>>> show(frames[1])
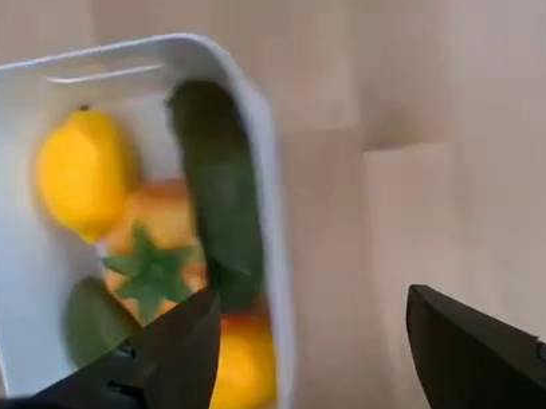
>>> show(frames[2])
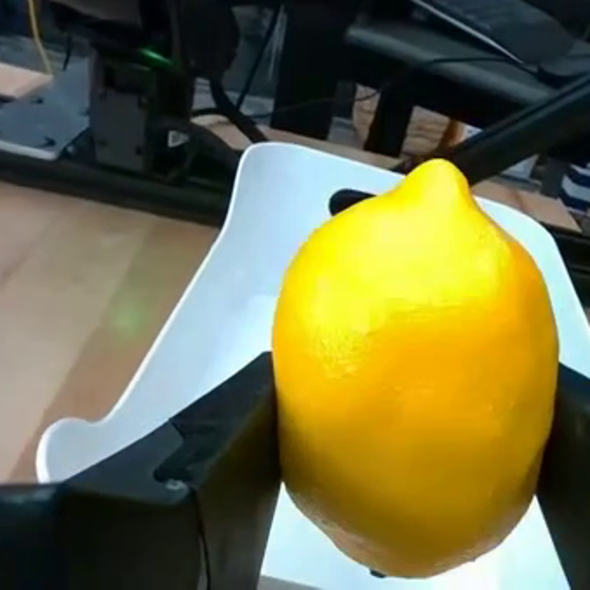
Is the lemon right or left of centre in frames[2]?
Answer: right
